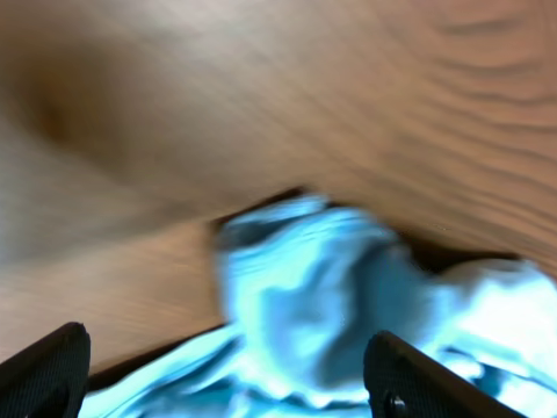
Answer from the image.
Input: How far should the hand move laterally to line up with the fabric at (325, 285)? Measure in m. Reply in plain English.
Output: Relative to the jaws, the side-to-side position of the fabric is 0.043 meters to the right.
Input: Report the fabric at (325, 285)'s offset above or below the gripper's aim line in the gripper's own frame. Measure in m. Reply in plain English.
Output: The up/down move of the end effector in its own frame that lines it up with the fabric at (325, 285) is 0.032 meters down.
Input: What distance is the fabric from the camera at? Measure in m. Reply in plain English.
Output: Seen from the camera, the fabric lies at a depth of 0.168 meters.
